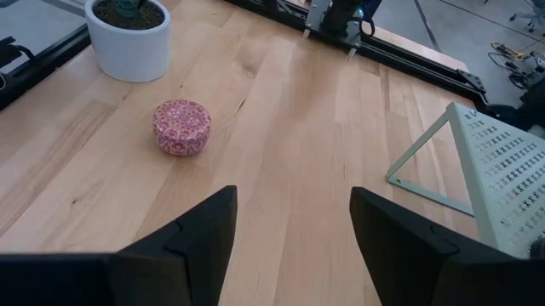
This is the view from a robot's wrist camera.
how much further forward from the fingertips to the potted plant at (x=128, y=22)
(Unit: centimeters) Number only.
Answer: 26.7
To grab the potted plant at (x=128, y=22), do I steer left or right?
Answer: left
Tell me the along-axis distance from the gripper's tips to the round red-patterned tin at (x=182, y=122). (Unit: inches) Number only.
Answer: 7.7
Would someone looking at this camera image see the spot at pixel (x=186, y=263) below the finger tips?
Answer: yes
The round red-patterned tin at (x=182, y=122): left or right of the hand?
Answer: left
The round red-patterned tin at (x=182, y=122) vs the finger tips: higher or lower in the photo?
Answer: higher
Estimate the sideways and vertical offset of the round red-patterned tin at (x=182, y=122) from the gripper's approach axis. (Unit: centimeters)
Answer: left: 10.7; down: 2.1
